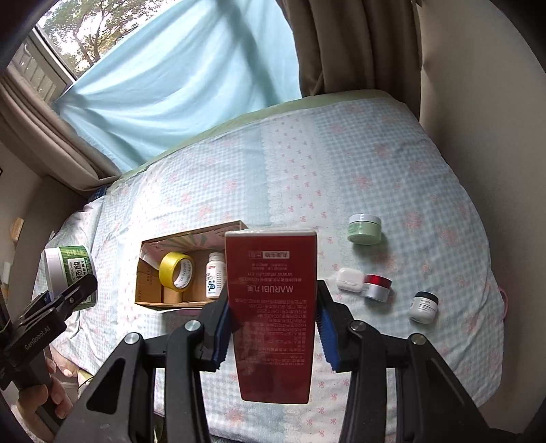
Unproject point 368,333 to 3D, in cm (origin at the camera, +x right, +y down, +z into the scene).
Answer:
(3.6, 3.8, 6.6)

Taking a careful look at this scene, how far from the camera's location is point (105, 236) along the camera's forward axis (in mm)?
753

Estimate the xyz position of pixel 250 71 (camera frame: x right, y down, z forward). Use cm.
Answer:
(-9.8, -70.8, 72.5)

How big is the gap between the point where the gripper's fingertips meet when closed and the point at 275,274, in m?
0.050

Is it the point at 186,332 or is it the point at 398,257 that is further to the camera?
the point at 398,257

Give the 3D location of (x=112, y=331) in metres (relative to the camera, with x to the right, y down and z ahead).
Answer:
(-0.587, 0.364, 0.534)

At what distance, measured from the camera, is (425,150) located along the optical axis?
1.416ft

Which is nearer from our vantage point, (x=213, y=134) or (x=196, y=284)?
(x=196, y=284)

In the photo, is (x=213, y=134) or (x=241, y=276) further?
(x=213, y=134)

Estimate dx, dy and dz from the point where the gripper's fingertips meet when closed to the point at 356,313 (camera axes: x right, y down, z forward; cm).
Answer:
(15.8, 11.8, 22.5)

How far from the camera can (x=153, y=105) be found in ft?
2.574

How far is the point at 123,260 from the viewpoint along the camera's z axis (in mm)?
639

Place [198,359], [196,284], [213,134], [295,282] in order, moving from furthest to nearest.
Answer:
1. [213,134]
2. [196,284]
3. [295,282]
4. [198,359]

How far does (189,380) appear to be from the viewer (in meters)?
0.047

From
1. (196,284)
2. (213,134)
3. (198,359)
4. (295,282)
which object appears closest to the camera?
(198,359)

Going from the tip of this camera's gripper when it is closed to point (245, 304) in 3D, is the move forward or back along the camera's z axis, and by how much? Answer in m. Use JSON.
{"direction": "back", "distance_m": 0.043}

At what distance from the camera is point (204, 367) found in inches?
2.43

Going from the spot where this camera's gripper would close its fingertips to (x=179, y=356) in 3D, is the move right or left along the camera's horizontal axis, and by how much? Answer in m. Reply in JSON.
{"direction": "left", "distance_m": 0.032}

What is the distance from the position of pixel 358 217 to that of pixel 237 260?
334 mm

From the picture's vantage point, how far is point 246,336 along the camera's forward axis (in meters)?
0.087

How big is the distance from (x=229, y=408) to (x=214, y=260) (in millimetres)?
350

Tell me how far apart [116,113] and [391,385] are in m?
1.493

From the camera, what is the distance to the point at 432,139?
58.8 cm

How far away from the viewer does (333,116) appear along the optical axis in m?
0.567

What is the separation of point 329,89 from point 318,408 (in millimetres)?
953

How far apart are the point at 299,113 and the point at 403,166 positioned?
0.382m

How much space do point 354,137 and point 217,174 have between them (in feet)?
1.400
